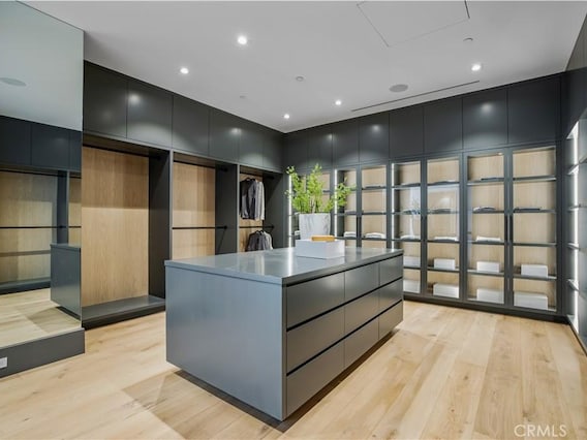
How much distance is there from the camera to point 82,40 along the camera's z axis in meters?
2.82

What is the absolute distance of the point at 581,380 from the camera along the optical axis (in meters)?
2.18

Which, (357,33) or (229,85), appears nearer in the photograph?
(357,33)

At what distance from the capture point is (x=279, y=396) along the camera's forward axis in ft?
5.48

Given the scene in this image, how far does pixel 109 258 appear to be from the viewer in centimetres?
407

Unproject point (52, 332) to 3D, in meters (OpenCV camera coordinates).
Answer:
(-1.96, 0.91, 2.64)

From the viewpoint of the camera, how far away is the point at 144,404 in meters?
1.99

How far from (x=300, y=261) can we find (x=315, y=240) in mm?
319

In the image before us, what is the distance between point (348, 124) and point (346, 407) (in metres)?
4.27

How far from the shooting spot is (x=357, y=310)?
237 cm

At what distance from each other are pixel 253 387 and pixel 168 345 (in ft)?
2.79

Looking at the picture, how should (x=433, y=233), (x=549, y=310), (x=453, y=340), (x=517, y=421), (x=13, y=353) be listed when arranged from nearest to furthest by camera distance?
(x=517, y=421) < (x=13, y=353) < (x=453, y=340) < (x=549, y=310) < (x=433, y=233)

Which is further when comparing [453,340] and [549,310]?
[549,310]

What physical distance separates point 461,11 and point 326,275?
2.38 metres

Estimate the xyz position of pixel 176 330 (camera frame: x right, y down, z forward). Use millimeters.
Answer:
(-824, 776, 2248)

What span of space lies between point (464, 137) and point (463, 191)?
0.70 m

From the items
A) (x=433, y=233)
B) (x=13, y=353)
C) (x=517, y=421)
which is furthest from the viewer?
(x=433, y=233)

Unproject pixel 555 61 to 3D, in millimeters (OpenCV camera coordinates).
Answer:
(2748, -1663, 3182)

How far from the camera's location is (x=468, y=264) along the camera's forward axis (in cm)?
405

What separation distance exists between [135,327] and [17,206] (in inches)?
64.3

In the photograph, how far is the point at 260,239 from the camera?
554 centimetres

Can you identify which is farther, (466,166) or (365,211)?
(365,211)

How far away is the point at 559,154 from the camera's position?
343 centimetres
